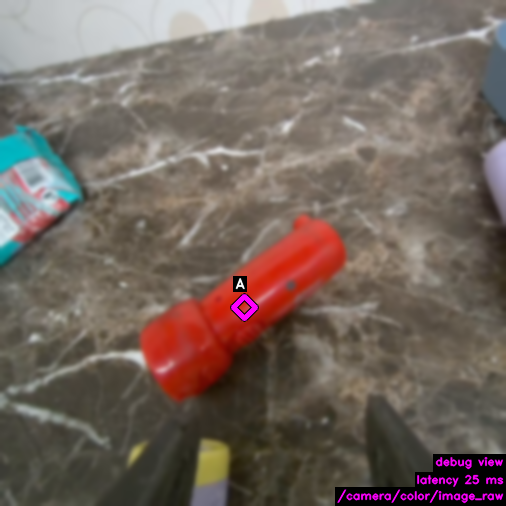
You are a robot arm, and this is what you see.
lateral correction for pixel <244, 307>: Left.
